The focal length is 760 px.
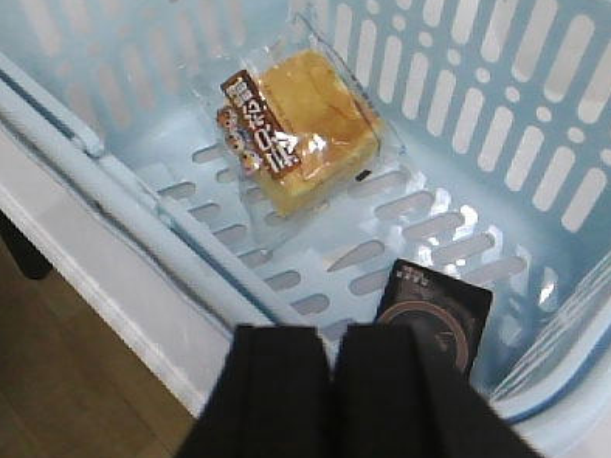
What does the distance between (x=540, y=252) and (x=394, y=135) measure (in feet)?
0.369

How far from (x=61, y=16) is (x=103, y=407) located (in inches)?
36.41

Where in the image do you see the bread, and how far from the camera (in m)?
(298, 131), 0.418 m

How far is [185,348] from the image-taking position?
0.417 meters

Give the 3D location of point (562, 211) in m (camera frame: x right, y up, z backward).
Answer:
(0.140, 0.009, -0.415)

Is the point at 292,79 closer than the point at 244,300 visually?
No

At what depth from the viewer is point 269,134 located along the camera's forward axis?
41.2cm

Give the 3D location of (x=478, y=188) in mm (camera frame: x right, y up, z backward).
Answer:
(103, 24, -451)

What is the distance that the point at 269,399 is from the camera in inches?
3.69

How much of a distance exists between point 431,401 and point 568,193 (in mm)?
338

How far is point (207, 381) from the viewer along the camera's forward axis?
0.408m

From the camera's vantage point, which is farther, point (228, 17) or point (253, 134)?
point (228, 17)

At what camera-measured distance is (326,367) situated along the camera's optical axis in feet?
0.337

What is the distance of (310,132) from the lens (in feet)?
1.378

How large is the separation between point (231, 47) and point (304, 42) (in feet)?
0.154

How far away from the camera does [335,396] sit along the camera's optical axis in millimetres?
99

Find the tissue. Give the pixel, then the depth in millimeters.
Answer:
[439, 306], 391 millimeters

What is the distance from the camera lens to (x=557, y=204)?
41.3 cm

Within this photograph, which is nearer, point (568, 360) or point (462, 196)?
point (568, 360)
